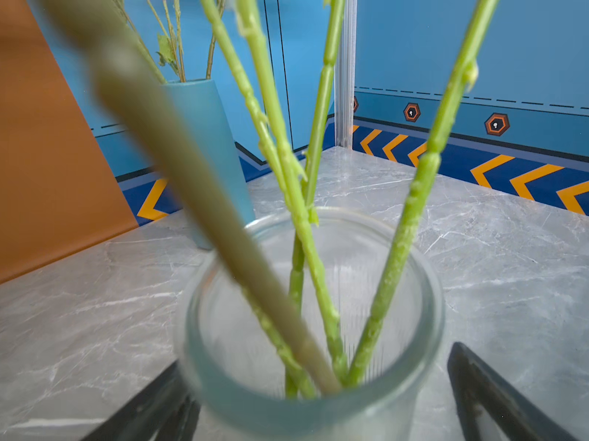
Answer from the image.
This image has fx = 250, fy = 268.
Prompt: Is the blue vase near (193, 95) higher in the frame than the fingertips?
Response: Yes.

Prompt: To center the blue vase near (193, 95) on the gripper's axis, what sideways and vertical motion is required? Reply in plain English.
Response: Shift it 15.1 cm left and 7.6 cm up.

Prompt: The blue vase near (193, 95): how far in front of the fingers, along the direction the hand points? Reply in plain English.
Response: About 25.5 cm along the axis.

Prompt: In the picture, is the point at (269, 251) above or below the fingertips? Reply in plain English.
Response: The point at (269, 251) appears above the fingertips in the picture.

